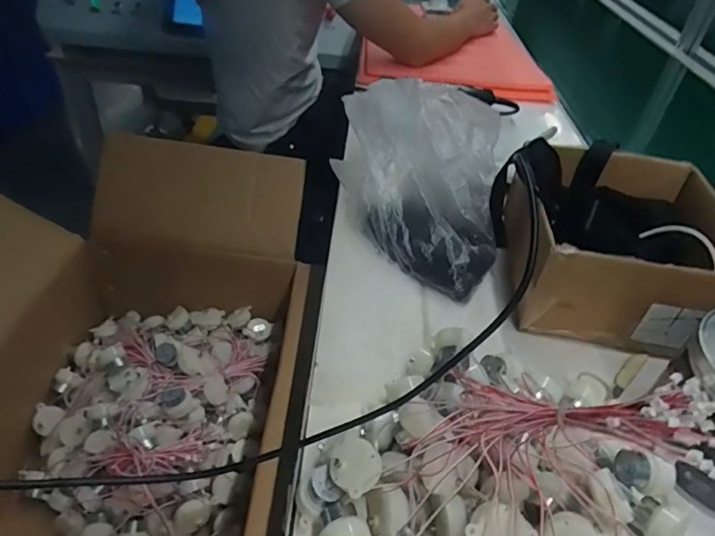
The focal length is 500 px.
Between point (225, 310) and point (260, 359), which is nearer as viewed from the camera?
point (260, 359)

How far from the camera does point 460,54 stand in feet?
3.36

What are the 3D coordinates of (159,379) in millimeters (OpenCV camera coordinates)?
(-230, 130, 586)

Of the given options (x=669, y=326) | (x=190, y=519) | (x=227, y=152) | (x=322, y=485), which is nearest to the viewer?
(x=322, y=485)

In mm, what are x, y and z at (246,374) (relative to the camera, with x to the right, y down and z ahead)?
(-136, 130, 618)

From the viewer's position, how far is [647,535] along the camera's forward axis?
1.087 feet

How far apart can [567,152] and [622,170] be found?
0.06 meters

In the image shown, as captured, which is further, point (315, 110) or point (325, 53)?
point (325, 53)

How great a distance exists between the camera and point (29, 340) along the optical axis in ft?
2.13

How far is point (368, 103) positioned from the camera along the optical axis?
1.991 ft

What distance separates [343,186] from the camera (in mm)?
630

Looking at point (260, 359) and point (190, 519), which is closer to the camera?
point (190, 519)

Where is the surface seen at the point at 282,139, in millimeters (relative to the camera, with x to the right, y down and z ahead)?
(-168, -289, 1130)

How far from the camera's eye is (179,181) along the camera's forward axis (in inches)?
26.54

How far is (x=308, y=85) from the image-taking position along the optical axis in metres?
1.10

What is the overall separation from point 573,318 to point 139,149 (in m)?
0.54

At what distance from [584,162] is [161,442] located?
55.5cm

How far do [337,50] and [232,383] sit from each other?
43.67 inches

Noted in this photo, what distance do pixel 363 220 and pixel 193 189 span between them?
10.57 inches

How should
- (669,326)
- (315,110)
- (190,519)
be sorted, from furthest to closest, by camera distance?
(315,110)
(190,519)
(669,326)

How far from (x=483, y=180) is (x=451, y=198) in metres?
0.04

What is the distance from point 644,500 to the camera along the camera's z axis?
1.123ft

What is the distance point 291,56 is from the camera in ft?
3.28
